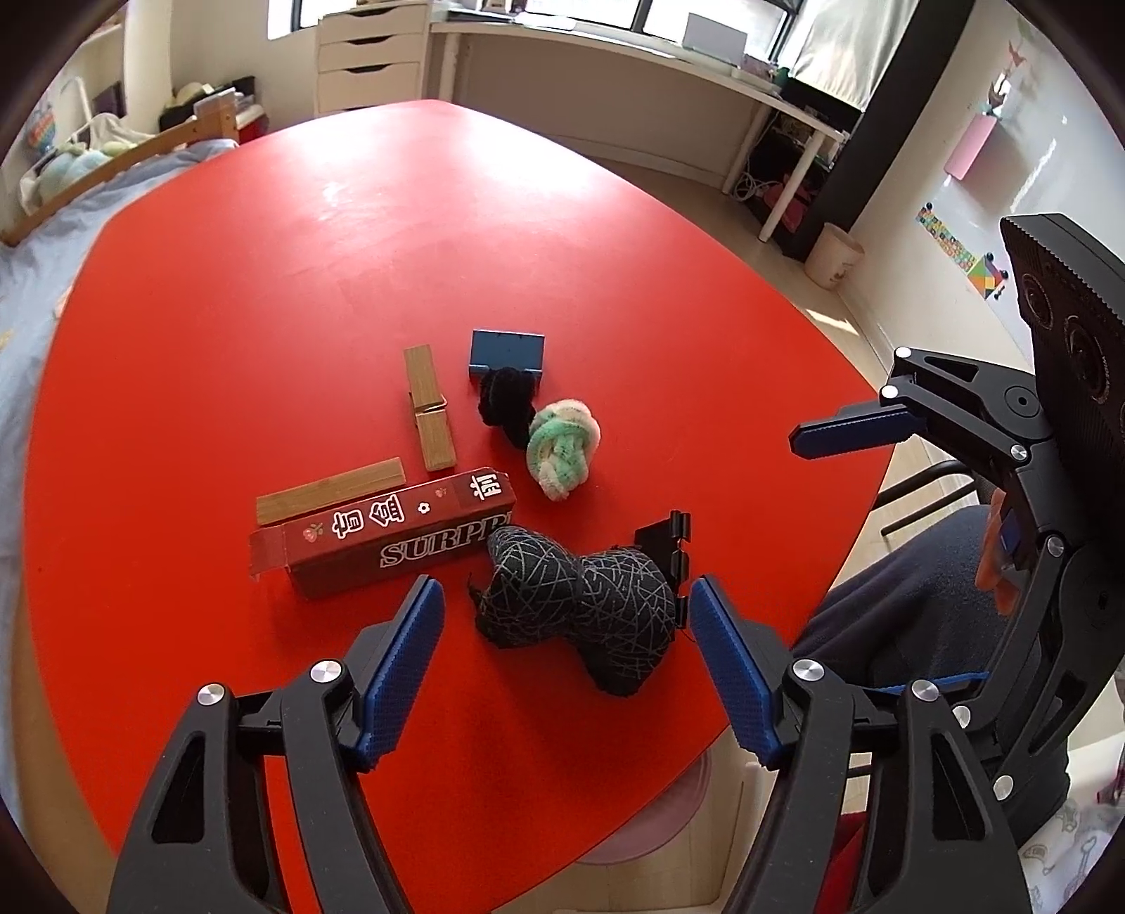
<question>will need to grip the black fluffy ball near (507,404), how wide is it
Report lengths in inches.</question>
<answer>roughly 0.9 inches</answer>
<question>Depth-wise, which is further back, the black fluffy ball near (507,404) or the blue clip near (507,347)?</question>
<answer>the blue clip</answer>
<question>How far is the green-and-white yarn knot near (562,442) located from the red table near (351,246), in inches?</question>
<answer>roughly 7.8 inches</answer>
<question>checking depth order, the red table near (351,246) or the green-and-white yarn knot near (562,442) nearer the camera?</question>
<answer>the green-and-white yarn knot</answer>
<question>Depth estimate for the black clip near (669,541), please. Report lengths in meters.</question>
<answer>roughly 0.141 meters</answer>
